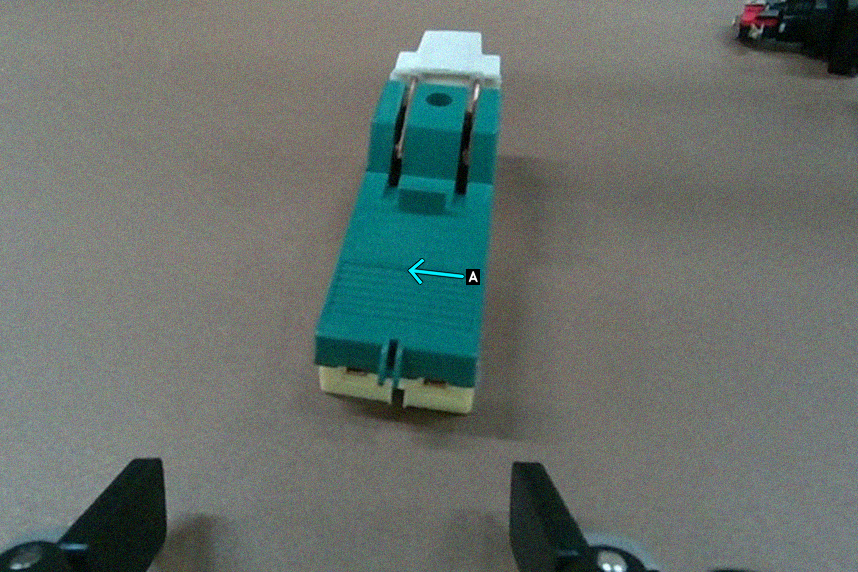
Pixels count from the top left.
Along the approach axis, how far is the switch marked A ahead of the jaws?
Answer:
1.2 centimetres.
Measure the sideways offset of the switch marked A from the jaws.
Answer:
Right: 2.0 centimetres.
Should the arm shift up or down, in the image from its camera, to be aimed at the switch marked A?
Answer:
Up.
